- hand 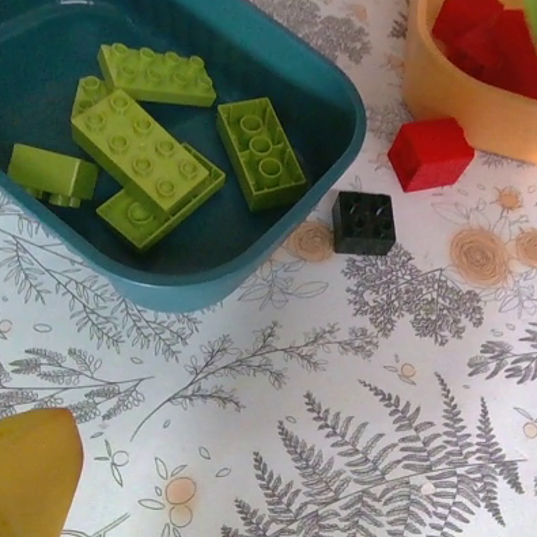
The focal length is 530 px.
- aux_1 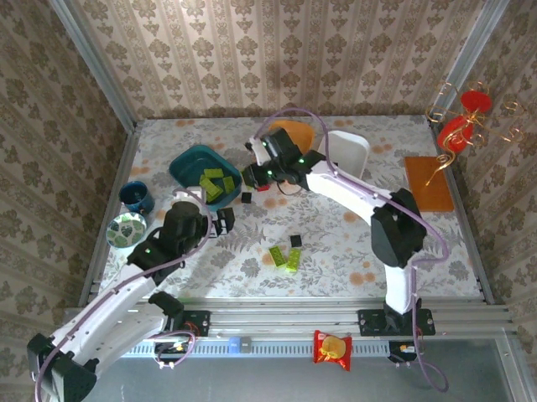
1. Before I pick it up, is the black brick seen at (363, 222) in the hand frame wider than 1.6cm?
yep
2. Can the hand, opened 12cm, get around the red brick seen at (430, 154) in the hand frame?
yep
